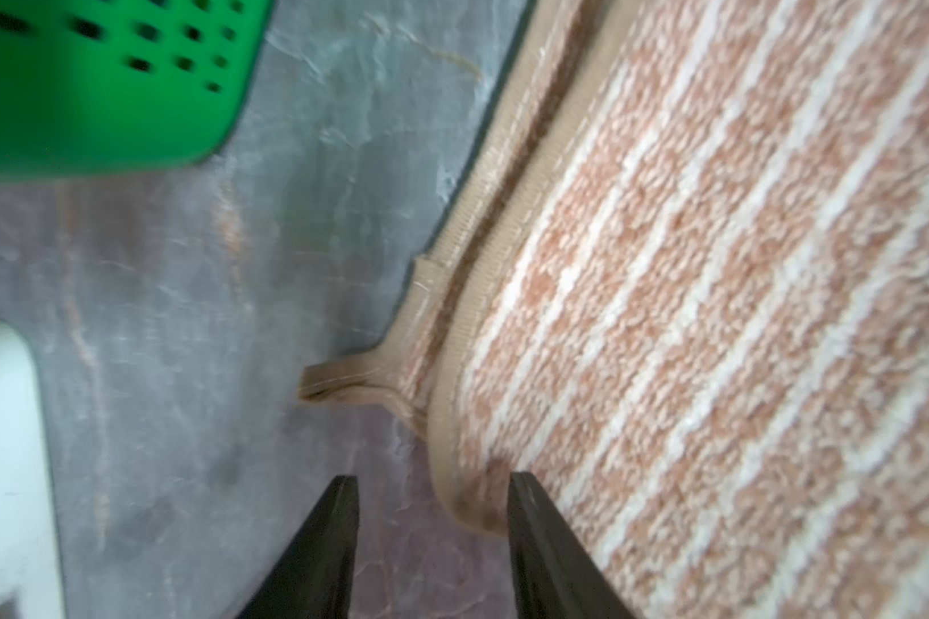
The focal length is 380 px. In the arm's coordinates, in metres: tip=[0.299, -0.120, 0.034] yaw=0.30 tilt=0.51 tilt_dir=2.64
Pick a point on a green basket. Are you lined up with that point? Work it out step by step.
Green basket: at (75, 49)
Going straight down, the gripper lands at: (461, 443)
Offset right in the image ≈ -0.068 m
Offset up in the image ≈ 0.096 m
Image right, in the arm's axes = (cos(yaw), sin(yaw)) = (cos(0.30), sin(0.30)) = (0.955, 0.296)
Image up, in the arm's axes = (-sin(yaw), cos(yaw)) = (-0.296, 0.955)
Move = offset right × image right + offset up × image up = -0.068 × (0.955, 0.296) + 0.096 × (-0.296, 0.955) = (-0.093, 0.072) m
Goal = tip + move = (0.299, -0.120) + (-0.093, 0.072) = (0.206, -0.048) m
Distance to move = √((-0.093)² + 0.072²) = 0.118 m
Lined up (within 0.02 m)? 0.118 ≥ 0.02, so no
